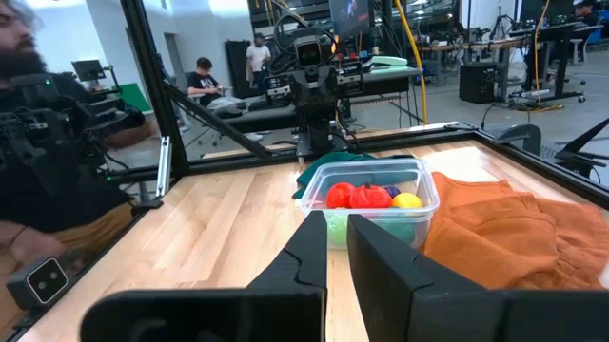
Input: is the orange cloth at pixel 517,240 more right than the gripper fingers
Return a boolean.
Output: true
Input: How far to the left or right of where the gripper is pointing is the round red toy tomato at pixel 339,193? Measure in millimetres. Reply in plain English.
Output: Maybe 39 millimeters to the right.
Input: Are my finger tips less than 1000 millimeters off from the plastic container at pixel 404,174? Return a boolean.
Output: true
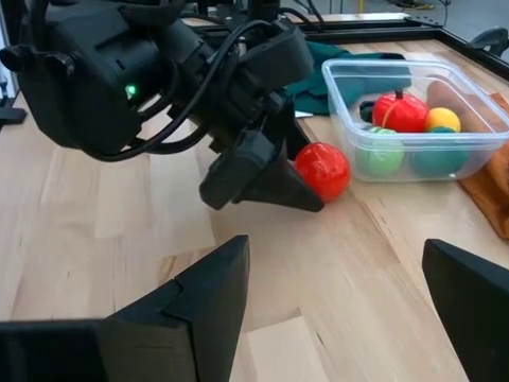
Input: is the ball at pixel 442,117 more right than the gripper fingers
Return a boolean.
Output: true
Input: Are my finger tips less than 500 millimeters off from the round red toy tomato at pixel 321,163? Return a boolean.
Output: true
